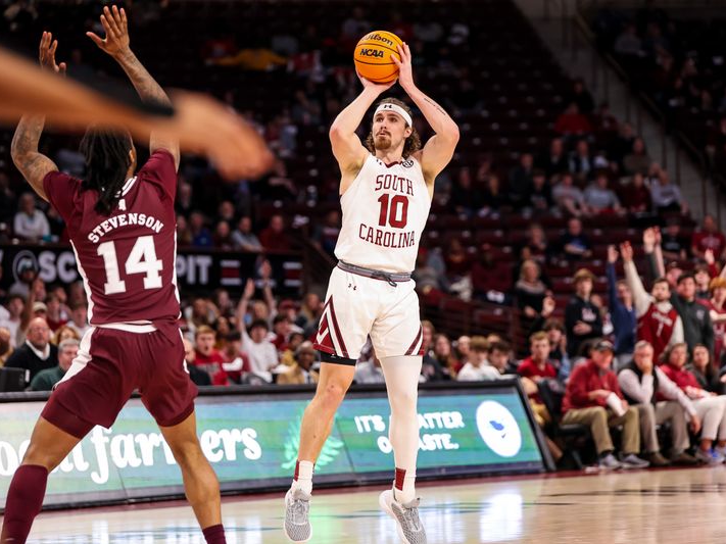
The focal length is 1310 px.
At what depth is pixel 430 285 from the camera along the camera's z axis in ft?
63.9

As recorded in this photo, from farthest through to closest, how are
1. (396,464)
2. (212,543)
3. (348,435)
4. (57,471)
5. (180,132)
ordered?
1. (348,435)
2. (57,471)
3. (396,464)
4. (212,543)
5. (180,132)

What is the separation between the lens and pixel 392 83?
7538 mm

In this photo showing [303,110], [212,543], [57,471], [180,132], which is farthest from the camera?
[303,110]

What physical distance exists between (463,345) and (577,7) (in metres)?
16.9

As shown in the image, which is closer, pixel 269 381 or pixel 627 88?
pixel 269 381

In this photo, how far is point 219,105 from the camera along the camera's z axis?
331 cm

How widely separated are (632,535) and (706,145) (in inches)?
756

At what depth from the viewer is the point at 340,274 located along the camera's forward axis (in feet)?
24.4

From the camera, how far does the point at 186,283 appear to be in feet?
59.7

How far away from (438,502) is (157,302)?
5003 millimetres

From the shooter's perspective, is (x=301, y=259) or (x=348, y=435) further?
(x=301, y=259)

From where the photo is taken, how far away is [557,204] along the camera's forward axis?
907 inches

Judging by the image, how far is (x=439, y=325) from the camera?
19.5m

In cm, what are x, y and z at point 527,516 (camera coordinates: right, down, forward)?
(110, 164, 875)

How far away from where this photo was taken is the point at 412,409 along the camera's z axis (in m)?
7.38

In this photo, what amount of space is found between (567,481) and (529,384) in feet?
7.87

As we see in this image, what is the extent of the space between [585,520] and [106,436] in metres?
4.41

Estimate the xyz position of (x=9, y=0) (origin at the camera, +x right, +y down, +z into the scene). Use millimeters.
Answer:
(-6160, -4736, 22813)

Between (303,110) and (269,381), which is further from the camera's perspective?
(303,110)

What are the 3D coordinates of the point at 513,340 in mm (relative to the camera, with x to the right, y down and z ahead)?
(2186, 997, 19020)

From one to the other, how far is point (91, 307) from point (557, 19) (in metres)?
26.1

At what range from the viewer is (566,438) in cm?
1452
